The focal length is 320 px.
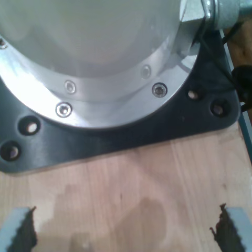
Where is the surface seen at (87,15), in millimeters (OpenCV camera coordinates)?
(-12, -35, 102)

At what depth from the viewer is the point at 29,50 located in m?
0.13

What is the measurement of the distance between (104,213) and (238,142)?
0.287ft

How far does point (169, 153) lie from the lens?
0.608 ft

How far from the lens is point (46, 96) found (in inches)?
6.94

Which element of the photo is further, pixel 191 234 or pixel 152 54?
pixel 191 234

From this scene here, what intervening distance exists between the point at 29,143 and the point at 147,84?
0.242 ft

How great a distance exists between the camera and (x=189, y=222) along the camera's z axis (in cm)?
17.8

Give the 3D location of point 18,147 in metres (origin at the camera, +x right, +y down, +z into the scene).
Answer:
(-0.060, 0.012, 0.182)

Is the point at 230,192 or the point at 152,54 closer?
the point at 152,54

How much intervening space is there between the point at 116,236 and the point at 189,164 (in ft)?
0.19

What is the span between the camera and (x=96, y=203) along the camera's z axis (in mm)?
180

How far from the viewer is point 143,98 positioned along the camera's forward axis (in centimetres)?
17.5

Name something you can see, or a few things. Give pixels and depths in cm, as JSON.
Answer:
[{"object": "black base plate", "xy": [124, 136], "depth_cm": 18.2}]

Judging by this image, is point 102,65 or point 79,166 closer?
point 102,65

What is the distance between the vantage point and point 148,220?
17.8 cm

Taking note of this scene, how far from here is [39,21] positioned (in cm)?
10.5

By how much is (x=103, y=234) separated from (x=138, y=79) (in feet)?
0.28
